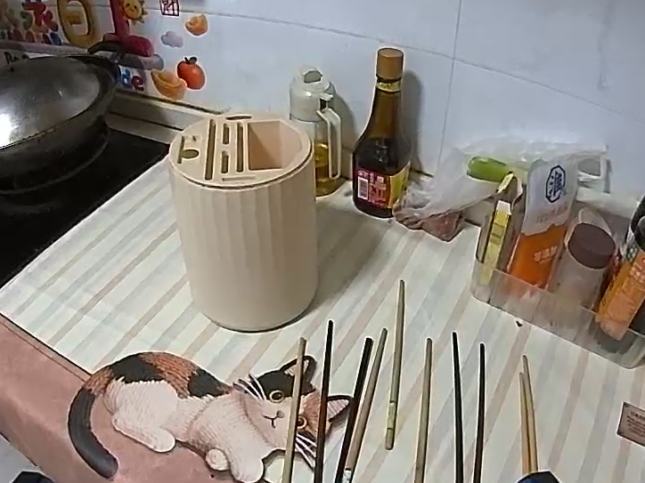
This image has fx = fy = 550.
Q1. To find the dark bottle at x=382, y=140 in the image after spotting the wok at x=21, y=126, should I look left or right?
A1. right

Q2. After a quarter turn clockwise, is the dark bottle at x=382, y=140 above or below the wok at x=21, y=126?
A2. below

